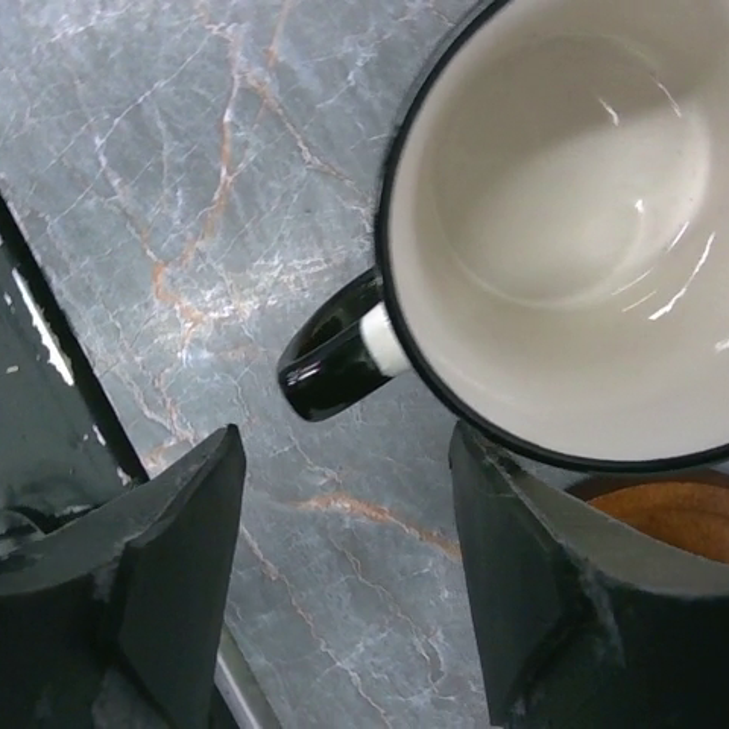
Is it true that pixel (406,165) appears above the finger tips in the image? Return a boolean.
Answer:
True
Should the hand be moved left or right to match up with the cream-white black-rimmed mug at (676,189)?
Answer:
Right
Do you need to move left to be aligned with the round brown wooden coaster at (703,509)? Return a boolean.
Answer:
False
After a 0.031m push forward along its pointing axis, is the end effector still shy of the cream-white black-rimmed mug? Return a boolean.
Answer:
True
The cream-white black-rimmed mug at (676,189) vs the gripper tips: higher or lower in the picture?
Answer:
Higher
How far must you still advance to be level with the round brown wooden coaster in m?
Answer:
0.021m
